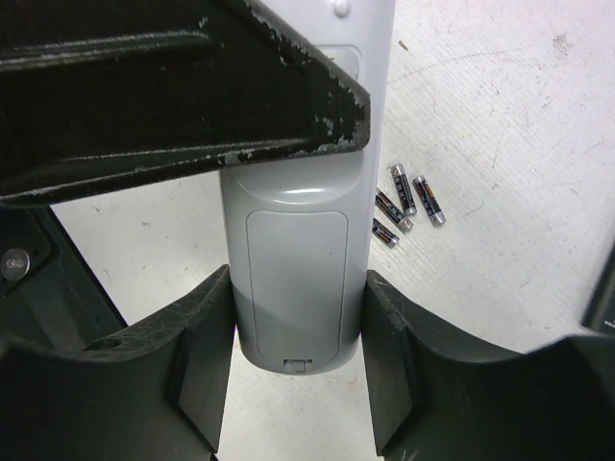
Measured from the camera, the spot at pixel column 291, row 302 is 115 mm away.
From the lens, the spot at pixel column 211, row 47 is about 69 mm away.
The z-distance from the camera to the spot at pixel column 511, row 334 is 286 mm.
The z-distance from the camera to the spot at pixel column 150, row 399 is 60 mm.
